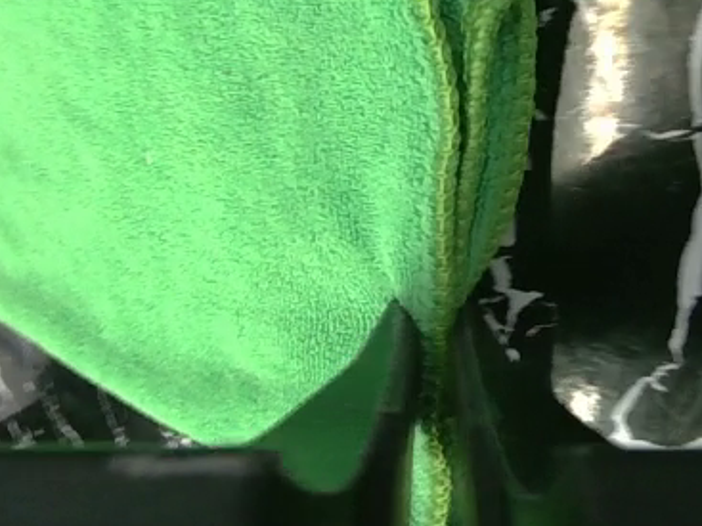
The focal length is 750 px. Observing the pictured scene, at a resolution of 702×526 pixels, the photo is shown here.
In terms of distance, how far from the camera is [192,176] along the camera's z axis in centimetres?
16.5

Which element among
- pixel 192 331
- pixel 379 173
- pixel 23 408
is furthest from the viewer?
pixel 23 408

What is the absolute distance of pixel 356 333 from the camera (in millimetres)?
150

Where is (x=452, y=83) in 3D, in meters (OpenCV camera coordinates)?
(0.015, -0.027, 0.109)

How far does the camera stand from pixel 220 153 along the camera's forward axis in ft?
0.512

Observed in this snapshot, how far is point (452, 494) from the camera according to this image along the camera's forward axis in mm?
142

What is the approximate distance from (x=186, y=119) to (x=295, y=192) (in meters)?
0.031

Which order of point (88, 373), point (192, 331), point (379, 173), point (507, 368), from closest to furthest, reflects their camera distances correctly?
point (507, 368)
point (379, 173)
point (192, 331)
point (88, 373)

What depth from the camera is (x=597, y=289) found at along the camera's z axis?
0.127 m

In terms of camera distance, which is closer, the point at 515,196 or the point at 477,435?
the point at 477,435

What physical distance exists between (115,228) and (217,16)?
7.5cm

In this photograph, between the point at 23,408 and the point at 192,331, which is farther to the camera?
the point at 23,408

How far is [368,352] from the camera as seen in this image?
0.384 feet

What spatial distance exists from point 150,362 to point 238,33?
0.347ft

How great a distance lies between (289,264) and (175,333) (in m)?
0.055

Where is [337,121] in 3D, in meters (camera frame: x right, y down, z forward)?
(-0.002, -0.025, 0.130)

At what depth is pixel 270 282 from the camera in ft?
0.534

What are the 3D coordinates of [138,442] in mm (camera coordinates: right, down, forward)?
(-76, 65, 288)

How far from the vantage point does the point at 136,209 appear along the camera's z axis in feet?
0.607

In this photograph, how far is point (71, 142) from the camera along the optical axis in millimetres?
191

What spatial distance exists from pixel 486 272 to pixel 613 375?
30 millimetres

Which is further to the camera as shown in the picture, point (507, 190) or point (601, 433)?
point (507, 190)
